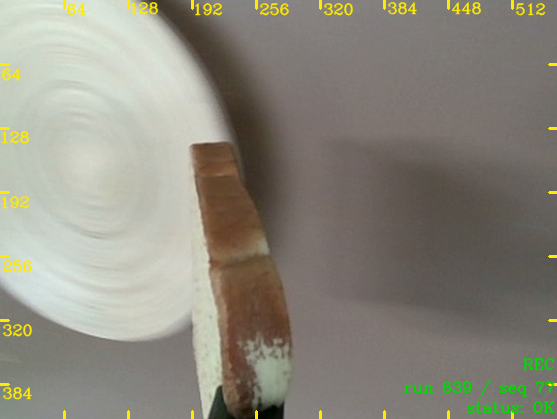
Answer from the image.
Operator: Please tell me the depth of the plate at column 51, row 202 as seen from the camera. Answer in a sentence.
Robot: The z-distance from the camera to the plate at column 51, row 202 is 0.455 meters.
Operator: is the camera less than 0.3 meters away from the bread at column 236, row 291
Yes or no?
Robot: Yes
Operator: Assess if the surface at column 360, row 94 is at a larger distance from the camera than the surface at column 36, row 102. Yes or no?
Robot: No
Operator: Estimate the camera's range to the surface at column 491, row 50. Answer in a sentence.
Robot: The surface at column 491, row 50 has a depth from the camera of 0.302 meters.
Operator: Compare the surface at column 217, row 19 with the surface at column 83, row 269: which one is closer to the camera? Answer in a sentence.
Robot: Of the two, the surface at column 217, row 19 and the surface at column 83, row 269, the one nearest the camera is the surface at column 217, row 19.
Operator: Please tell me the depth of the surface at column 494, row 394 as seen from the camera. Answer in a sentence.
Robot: Measured from the camera, the surface at column 494, row 394 is 0.378 meters away.
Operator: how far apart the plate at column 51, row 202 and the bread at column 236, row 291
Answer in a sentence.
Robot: The bread at column 236, row 291 lies at a distance from the plate at column 51, row 202 of about 0.360 meters.
